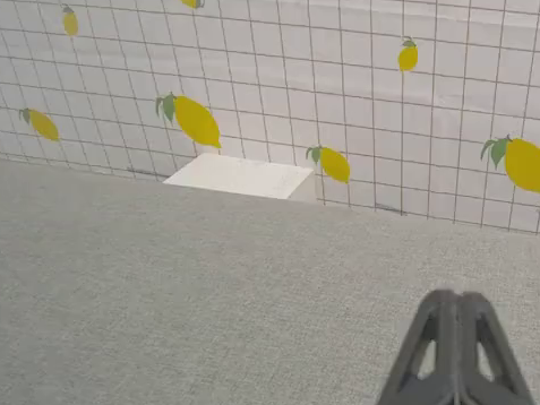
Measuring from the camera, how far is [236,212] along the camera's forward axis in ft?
1.526

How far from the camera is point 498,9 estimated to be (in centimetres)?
74.9

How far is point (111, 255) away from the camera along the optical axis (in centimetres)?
41.6

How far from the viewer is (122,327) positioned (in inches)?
13.47

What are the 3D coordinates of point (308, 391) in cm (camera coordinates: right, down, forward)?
(1.8, 9.4, 27.8)

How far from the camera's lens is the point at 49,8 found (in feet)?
3.606

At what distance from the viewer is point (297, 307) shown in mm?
340

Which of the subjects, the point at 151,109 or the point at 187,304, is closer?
the point at 187,304

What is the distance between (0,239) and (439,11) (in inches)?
24.29

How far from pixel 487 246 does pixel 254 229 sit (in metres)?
0.173

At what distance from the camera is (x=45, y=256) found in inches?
16.58

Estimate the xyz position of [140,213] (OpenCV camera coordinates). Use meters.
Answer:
(-0.093, 0.010, 0.473)

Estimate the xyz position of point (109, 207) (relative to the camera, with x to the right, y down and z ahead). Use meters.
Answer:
(-0.119, 0.006, 0.491)

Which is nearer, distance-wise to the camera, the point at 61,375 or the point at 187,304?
the point at 61,375

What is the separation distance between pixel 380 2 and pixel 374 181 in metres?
0.289

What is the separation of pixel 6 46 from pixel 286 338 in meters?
1.045

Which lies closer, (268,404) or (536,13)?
(268,404)

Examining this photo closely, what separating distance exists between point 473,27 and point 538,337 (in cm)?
60.5

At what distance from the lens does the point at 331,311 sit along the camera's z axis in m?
0.332

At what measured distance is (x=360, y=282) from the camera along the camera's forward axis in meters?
0.356

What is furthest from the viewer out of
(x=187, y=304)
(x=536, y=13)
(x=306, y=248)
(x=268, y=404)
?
(x=536, y=13)

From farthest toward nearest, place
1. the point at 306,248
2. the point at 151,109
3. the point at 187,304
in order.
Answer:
1. the point at 151,109
2. the point at 306,248
3. the point at 187,304

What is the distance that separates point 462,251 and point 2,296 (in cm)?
28.9
